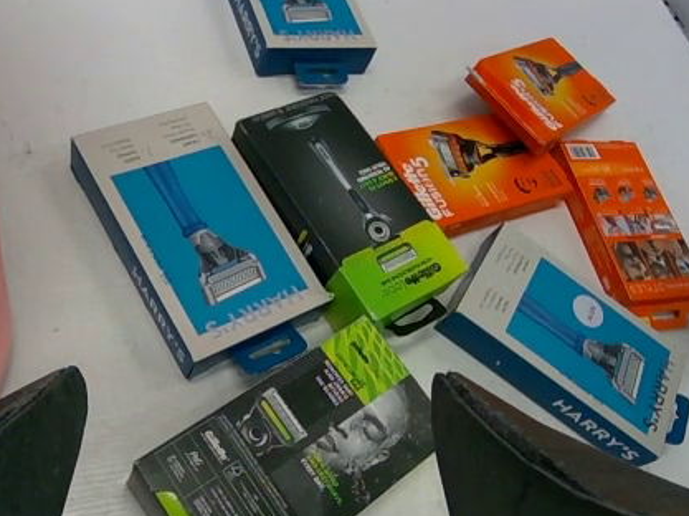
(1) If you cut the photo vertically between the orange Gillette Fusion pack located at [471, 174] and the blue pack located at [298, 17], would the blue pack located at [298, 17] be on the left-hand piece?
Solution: yes
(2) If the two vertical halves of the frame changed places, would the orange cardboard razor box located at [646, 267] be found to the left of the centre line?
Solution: yes
